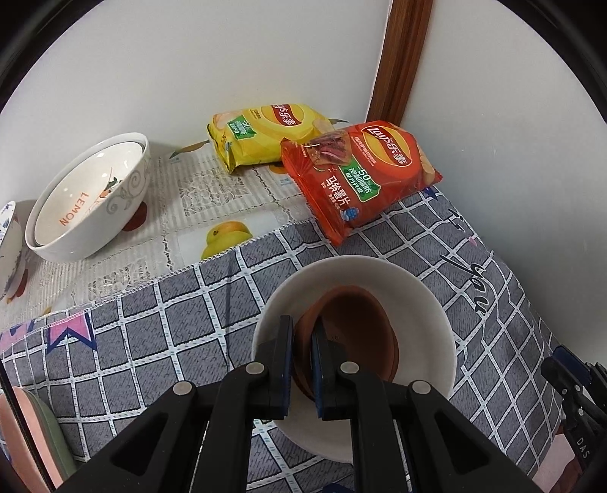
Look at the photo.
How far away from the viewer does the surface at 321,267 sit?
About 5.6 in
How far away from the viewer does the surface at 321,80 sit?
About 12.8 in
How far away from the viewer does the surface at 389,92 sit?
About 14.2 in
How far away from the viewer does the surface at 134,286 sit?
About 6.8 in
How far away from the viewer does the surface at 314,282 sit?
About 5.6 in
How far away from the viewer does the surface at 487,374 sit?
About 6.1 in
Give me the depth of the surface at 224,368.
About 6.0 in
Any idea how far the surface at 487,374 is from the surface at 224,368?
About 9.4 in
